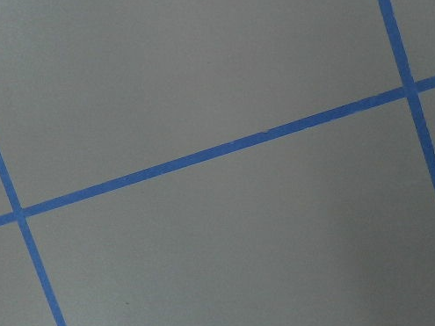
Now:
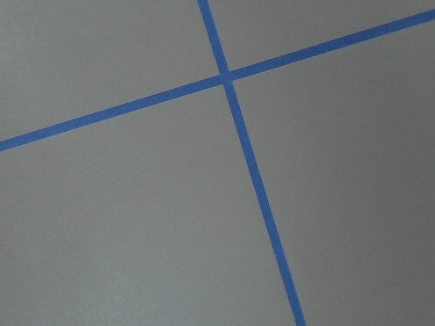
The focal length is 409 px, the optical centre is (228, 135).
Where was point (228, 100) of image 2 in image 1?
[24, 236]
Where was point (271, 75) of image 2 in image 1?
[60, 212]
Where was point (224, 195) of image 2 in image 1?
[28, 324]
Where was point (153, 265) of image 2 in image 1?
out of view
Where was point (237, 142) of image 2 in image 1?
[35, 275]
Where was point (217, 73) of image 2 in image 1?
[11, 210]
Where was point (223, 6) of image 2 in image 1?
[10, 146]
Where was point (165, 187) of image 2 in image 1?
out of view
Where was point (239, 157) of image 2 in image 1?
[38, 289]
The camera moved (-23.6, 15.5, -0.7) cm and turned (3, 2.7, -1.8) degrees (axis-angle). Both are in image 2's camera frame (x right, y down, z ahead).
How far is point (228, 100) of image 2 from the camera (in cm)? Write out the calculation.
Same point in image 1: (24, 236)
Lens distortion: small
With the camera's turn undone = (24, 236) rotated by (-3, -2.7, 1.8) degrees = (-7, 255)
Parallax in x = -7 - 228 = -235 px
Pixels from centre = -7 - 228 = -235 px
Depth = (focal length * move right - pixels from centre * move ahead) / parallax = (409 * (-23.6) - (-235) * (-0.7)) / (-235) = (-9652.4 - 164.5) / (-235) = -9816.9 / (-235) = 41.8 cm
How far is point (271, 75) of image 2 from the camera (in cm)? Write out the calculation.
Same point in image 1: (60, 212)
Lens distortion: small
With the camera's turn undone = (60, 212) rotated by (-3, -2.7, 1.8) degrees = (32, 230)
Parallax in x = 32 - 271 = -239 px
Pixels from centre = 32 - 228 = -196 px
Depth = (focal length * move right - pixels from centre * move ahead) / parallax = (409 * (-23.6) - (-196) * (-0.7)) / (-239) = (-9652.4 - 137.2) / (-239) = -9789.6 / (-239) = 41.0 cm
